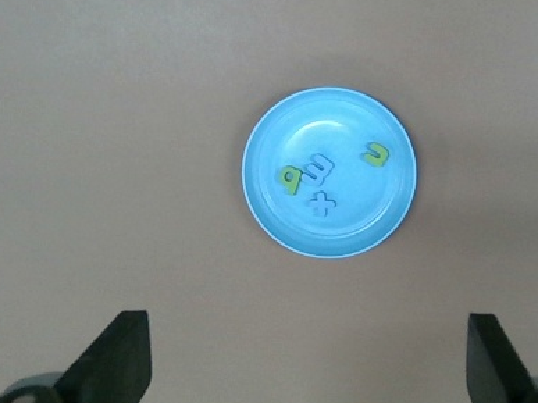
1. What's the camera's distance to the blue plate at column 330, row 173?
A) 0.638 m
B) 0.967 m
A) 0.638 m
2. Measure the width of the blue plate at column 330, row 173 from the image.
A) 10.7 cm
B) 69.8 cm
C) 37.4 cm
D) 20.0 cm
D) 20.0 cm
